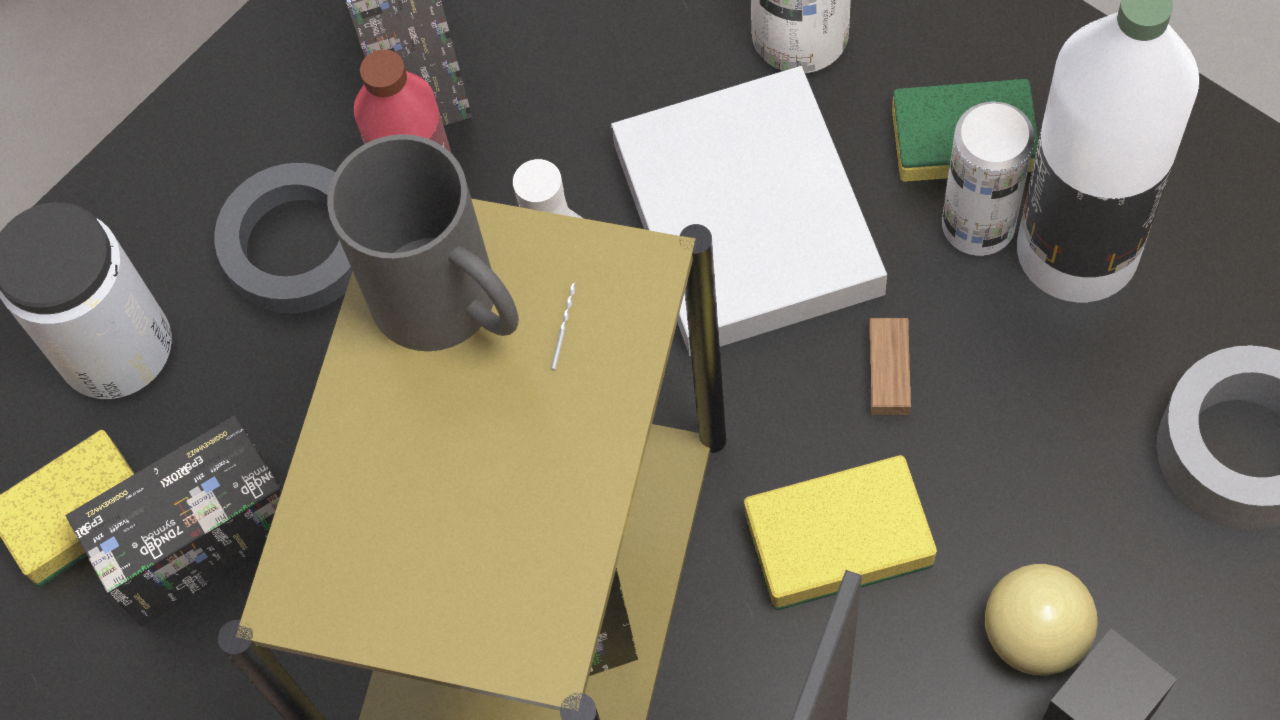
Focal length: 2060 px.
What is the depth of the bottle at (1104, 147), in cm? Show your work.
True size: about 8.5 cm
Edge pixels: (1040, 133), (1173, 162)
Size in the image = sqrt((1173 - 1040)^2 + (162 - 133)^2) = 136 px
Depth = focal length * true size / size in the image = 2060 * 8.5 / 136 = 128.8 cm
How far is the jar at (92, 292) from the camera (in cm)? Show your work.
True size: about 8.3 cm
Edge pixels: (29, 335), (133, 266)
Size in the image = sqrt((133 - 29)^2 + (335 - 266)^2) = 125 px
Depth = focal length * true size / size in the image = 2060 * 8.3 / 125 = 136.8 cm
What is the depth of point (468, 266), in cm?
105.8
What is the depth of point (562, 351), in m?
1.144
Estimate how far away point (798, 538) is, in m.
1.380
